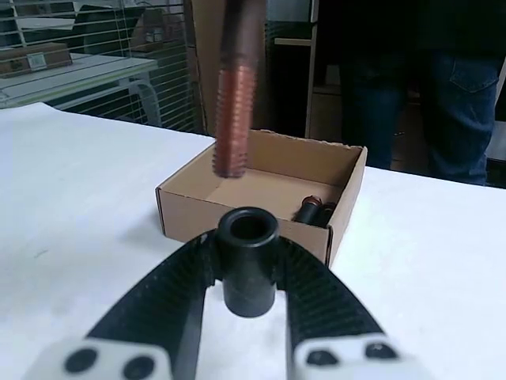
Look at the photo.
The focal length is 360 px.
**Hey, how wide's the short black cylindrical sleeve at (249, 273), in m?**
Maybe 0.017 metres.

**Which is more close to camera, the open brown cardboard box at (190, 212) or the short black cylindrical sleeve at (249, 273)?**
The closer one is the short black cylindrical sleeve.

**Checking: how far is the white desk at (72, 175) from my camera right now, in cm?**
It's roughly 41.9 centimetres from the lens.

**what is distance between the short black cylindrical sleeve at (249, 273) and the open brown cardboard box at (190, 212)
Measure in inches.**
My estimate is 7.5 inches.

